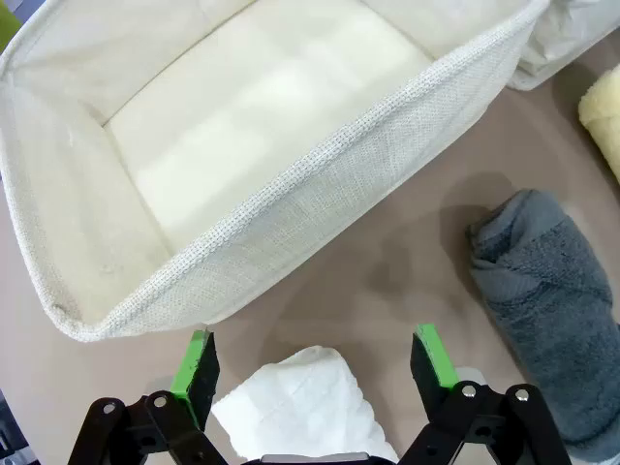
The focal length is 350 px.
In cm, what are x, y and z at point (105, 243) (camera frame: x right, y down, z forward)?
(-12.0, 0.3, 18.2)

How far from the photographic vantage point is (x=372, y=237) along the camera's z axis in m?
0.239

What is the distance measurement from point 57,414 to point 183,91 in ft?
1.119

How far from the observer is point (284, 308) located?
24.2cm

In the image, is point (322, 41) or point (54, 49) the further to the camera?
point (322, 41)

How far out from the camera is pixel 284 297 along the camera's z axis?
0.243 metres

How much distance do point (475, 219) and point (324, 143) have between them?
0.167 meters

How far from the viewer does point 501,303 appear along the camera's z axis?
17.2 centimetres

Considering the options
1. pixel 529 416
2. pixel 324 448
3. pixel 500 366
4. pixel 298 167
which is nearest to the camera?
pixel 529 416

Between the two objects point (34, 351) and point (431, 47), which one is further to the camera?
point (34, 351)

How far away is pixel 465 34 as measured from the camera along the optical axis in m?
0.186

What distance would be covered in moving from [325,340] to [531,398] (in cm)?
16.5

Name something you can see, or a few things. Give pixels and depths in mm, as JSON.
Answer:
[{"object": "white towel", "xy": [302, 408], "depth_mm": 168}]

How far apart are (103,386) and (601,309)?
1.236 ft

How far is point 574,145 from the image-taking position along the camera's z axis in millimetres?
223

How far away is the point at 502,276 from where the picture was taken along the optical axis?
0.163 meters

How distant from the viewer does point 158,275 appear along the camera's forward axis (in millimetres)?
111

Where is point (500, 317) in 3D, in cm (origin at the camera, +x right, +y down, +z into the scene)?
(11.1, 4.6, 17.9)
